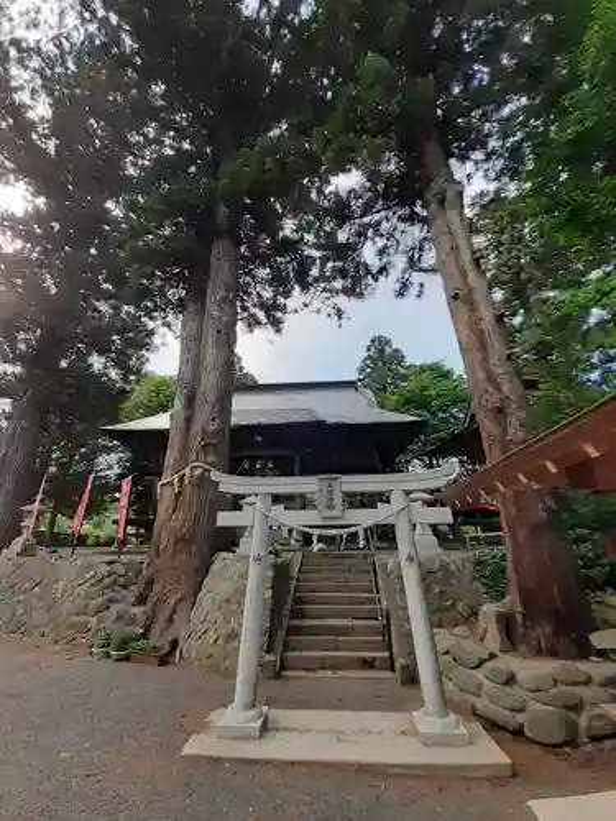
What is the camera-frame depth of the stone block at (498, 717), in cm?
359.8
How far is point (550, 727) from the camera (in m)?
3.293
